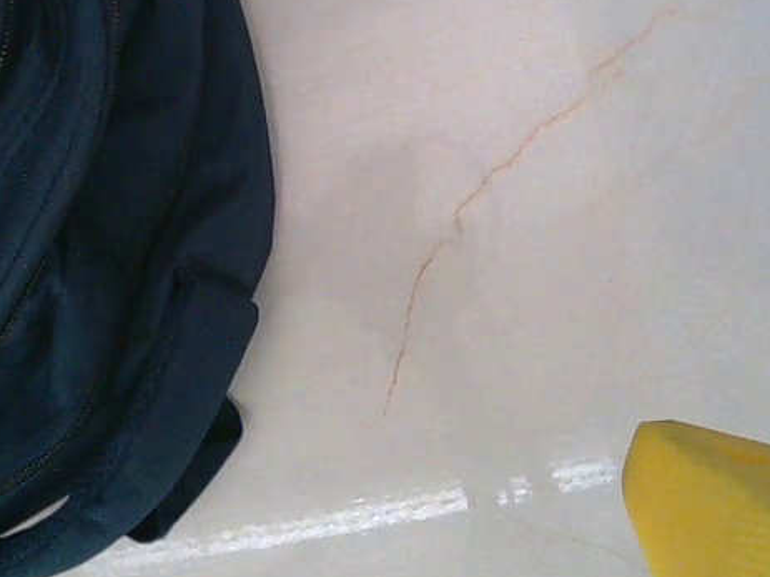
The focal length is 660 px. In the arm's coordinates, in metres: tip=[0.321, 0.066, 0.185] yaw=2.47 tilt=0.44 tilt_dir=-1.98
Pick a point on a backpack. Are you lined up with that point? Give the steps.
Backpack: at (17, 182)
Where the gripper would land: (348, 281)
Gap right in the image ~ -0.087 m
Gap up in the image ~ 0.039 m
Image right, in the arm's axes = (cos(yaw), sin(yaw)) = (cos(2.47), sin(2.47)) = (-0.783, 0.622)
Image up, in the arm's axes = (-sin(yaw), cos(yaw)) = (-0.622, -0.783)
Move = gap right * image right + gap up * image up = -0.087 * (-0.783, 0.622) + 0.039 * (-0.622, -0.783) = (0.044, -0.085) m
Goal = tip + move = (0.321, 0.066) + (0.044, -0.085) = (0.365, -0.019) m
Length of the move = sqrt(0.044**2 + (-0.085)**2) = 0.096 m
Lined up (within 0.02 m)? 0.096 >= 0.02, so no
